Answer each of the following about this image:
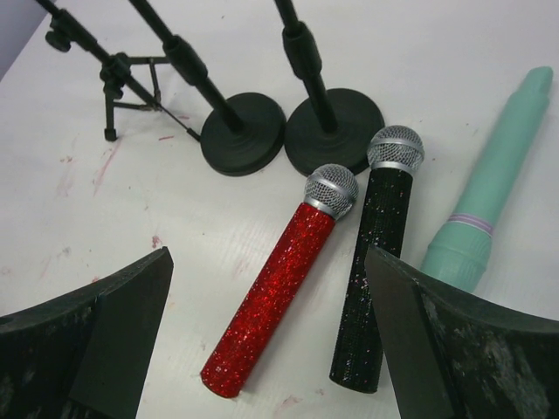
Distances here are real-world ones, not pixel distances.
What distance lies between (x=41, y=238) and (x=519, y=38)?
63.2 cm

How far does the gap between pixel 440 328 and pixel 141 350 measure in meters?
0.094

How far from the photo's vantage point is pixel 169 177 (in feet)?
1.434

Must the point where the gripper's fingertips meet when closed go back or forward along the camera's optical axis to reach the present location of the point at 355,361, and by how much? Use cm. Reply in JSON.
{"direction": "forward", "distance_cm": 11.6}

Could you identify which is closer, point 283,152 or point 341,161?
point 341,161

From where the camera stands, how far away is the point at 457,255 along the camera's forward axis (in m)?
0.260

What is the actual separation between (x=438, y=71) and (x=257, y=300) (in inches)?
11.98

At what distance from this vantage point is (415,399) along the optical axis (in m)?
0.097

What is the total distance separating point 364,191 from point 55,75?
596 millimetres

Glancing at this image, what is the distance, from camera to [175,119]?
0.425 m

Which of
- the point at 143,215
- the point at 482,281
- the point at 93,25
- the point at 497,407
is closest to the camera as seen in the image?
the point at 497,407

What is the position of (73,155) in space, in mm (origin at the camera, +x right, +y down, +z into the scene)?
(-315, -84, 513)

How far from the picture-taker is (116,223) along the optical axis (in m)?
0.439

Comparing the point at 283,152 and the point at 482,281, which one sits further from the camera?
the point at 283,152

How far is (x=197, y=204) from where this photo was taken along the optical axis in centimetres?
40.7

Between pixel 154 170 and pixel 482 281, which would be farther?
pixel 154 170

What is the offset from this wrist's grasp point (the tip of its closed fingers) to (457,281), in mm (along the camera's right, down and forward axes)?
(137, 33, 106)

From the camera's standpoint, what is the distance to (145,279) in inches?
4.70

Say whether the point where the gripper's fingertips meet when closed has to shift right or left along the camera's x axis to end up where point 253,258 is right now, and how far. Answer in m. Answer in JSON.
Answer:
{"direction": "left", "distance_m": 0.023}

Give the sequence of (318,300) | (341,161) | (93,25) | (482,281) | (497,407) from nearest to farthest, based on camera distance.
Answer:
(497,407) → (482,281) → (318,300) → (341,161) → (93,25)

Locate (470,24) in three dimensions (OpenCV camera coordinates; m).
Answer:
(0.207, -0.206, 0.372)

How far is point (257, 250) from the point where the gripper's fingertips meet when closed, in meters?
0.215

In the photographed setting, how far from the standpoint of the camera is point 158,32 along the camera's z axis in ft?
0.889

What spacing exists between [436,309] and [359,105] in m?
0.317

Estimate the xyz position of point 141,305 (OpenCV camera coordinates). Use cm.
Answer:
(-4.7, 3.2, 11.6)

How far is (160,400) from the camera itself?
0.341 meters

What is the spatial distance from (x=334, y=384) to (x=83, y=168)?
44.6cm
